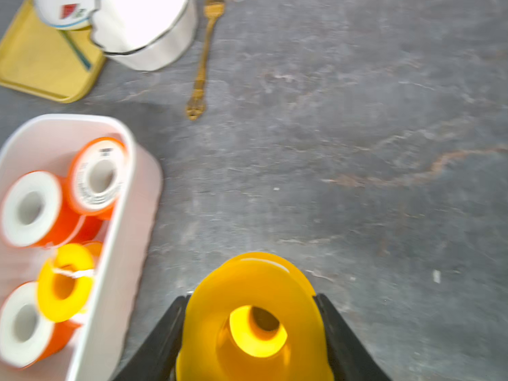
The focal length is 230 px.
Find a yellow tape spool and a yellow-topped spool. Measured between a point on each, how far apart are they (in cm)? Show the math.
Yellow tape spool: at (63, 293), depth ≈ 19.8 cm
Yellow-topped spool: at (253, 332), depth ≈ 8.9 cm
Offset across the image ≈ 16.8 cm
Depth offset = 19.8 - 8.9 = 10.9 cm
Total distance = √(offset across the image² + depth offset²) = √(16.8² + 10.9²) = 20.0 cm
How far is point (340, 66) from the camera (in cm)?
24.6
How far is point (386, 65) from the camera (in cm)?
23.4
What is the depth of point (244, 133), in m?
0.251
